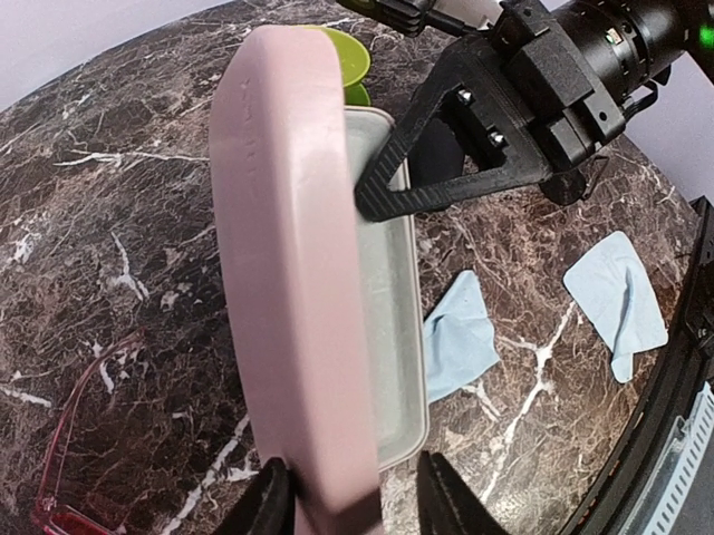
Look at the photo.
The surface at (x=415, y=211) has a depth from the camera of 15.4 cm.
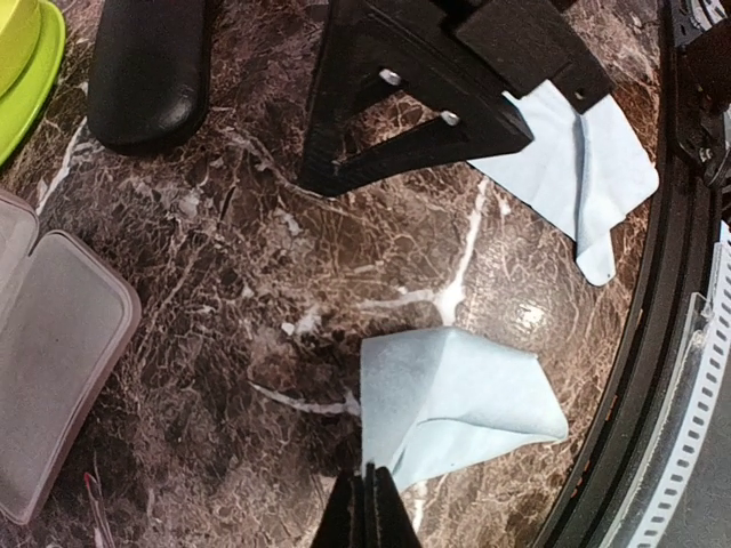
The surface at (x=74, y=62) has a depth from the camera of 17.5 cm.
